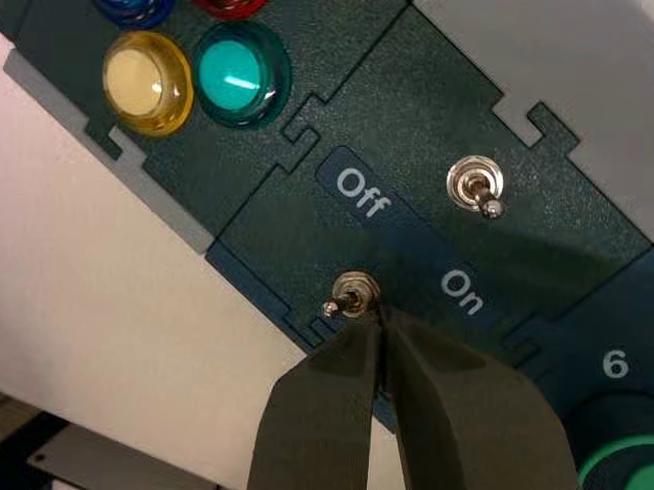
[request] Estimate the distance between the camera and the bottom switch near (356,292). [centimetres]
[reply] 14.9 cm
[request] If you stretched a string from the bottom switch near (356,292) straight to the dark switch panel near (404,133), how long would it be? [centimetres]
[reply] 5.5 cm
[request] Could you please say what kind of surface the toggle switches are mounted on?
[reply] A dark panel of interlocking pieces
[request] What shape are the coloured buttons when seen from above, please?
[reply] Round
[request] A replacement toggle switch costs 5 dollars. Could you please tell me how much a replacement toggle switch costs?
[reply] A replacement toggle switch costs 5 dollars.
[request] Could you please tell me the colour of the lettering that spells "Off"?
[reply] The lettering is white.
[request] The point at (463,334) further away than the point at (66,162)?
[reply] No
